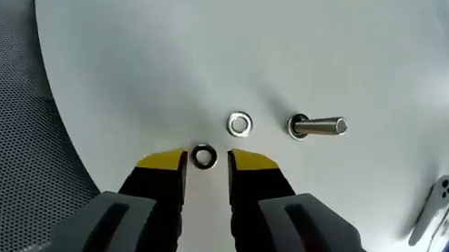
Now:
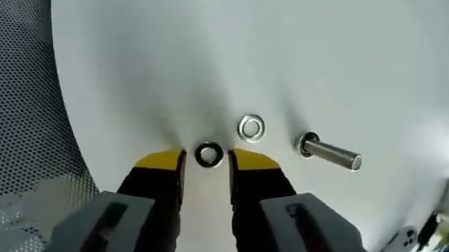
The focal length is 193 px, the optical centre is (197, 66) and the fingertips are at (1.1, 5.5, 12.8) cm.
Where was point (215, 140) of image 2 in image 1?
[208, 142]
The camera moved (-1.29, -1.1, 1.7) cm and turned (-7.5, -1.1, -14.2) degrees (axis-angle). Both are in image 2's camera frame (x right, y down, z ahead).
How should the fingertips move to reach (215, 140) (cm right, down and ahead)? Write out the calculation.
Match in image 1: (208, 142)
Lens distortion: small
Corrected for the turn = (208, 142) rotated by (7.5, 1.1, 14.2) degrees = (196, 115)
Shift in y = 115 - 140 = -25 px
Pixels from centre = 115 - 66 = 49 px
Depth = (focal length * move down - pixels from centre * move ahead) / shift = (193 * (-1.1) - 49 * 1.7) / (-25) = (-212.3 - 83.3) / (-25) = -295.6 / (-25) = 11.8 cm
Right of the camera ~ 1.2 cm
Down from the camera ~ 4.9 cm
Offset = (right, down, depth) - fingertips = (1.2, 4.9, 11.8) - (1.1, 5.5, 12.8) = (0.1, -0.6, -1.0) cm
Between the fingers? yes
